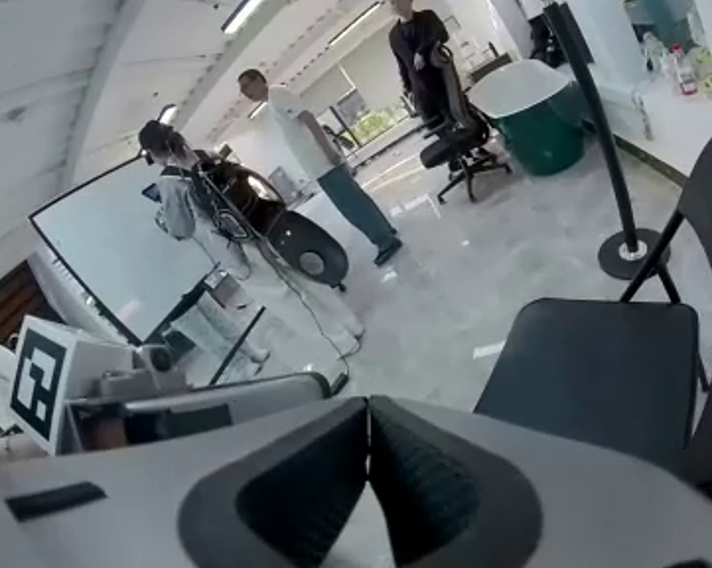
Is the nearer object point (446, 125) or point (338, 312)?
point (338, 312)

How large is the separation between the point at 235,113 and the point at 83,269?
4264 millimetres

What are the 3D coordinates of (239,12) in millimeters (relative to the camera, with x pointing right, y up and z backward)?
(-1144, 2580, -2094)

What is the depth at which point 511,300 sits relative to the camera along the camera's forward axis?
1273mm

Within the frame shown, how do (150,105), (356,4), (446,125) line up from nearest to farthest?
1. (446,125)
2. (150,105)
3. (356,4)

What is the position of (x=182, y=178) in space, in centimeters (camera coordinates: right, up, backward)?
(-79.9, 47.1, -120.0)

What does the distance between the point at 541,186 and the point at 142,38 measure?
3.640 m

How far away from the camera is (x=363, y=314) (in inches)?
78.86

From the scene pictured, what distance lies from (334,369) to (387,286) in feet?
2.269

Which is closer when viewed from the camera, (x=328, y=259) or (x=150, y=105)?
(x=328, y=259)

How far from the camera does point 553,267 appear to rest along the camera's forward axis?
1.228 m

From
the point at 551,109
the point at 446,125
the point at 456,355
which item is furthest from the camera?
the point at 446,125

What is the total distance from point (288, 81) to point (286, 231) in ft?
14.993

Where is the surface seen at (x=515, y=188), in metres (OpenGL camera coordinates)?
(1.157, 0.678, -1.920)

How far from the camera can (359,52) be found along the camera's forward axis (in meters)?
4.063

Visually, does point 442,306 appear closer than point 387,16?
Yes

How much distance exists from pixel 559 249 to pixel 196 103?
15.853 ft

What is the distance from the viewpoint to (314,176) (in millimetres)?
2119

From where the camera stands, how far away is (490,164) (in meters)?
2.363

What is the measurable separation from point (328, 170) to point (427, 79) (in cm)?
119.8

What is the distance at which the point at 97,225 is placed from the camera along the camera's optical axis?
4.489 ft

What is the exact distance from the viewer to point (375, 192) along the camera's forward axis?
4.240m

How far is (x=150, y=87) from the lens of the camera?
273.9cm
